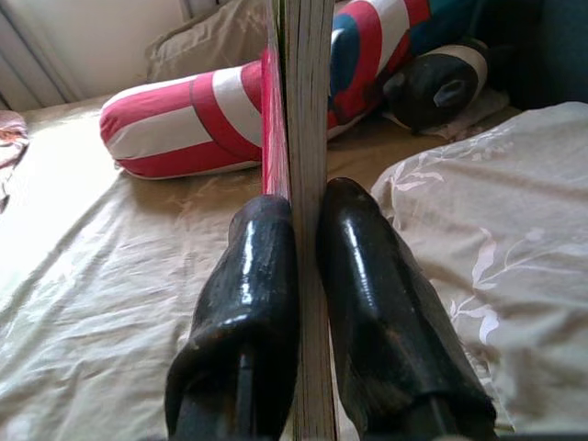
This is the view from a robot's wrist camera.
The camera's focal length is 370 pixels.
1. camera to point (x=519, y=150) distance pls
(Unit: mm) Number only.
514
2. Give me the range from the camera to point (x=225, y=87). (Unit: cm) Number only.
68.7
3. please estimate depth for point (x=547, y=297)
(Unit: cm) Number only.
34.5
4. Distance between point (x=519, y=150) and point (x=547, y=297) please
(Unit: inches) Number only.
10.0
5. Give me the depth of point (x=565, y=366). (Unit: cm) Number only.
30.9
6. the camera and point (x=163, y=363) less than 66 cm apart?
yes
